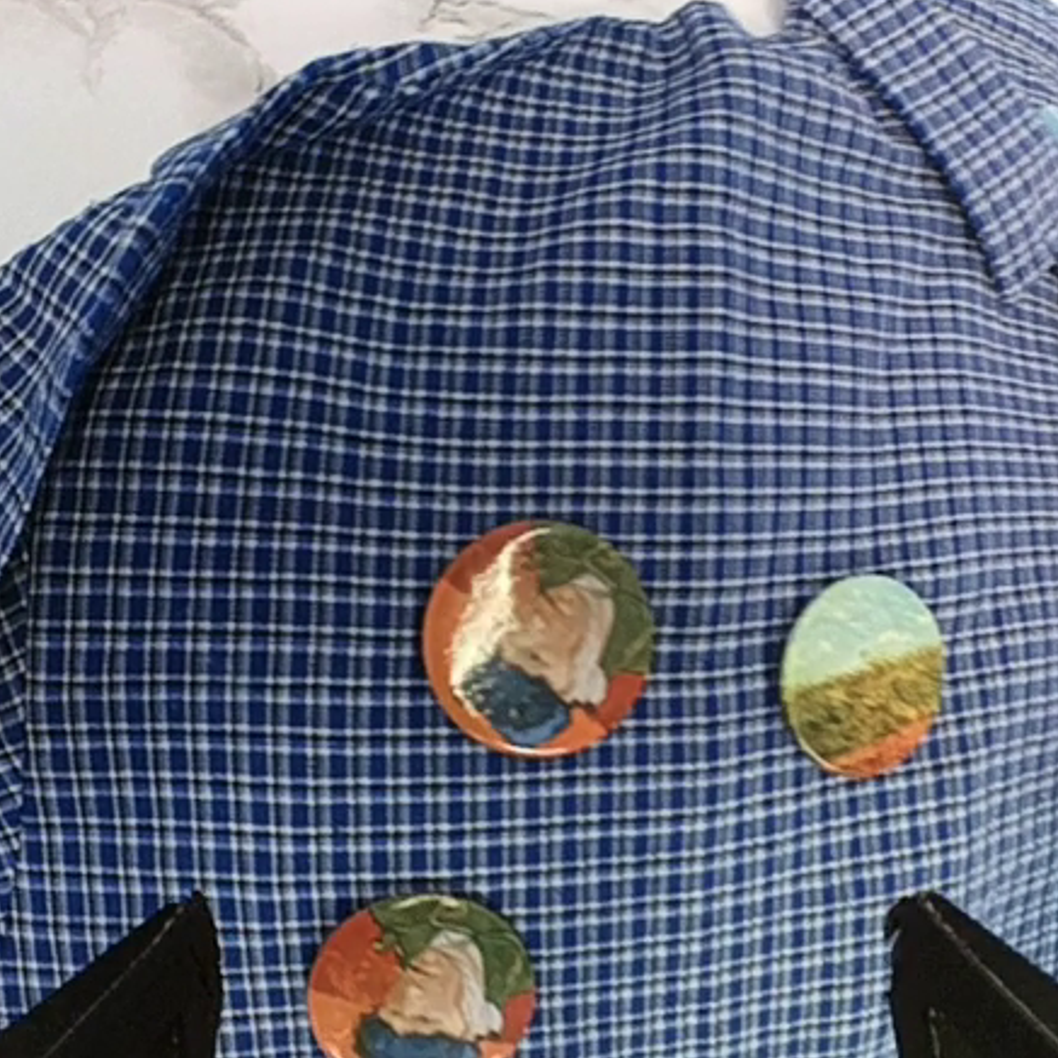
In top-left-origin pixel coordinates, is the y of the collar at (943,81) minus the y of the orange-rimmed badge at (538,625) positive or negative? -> Negative.
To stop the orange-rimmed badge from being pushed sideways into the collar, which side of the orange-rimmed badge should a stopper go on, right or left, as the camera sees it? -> Right.
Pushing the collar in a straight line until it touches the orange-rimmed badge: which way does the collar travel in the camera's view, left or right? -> Left.
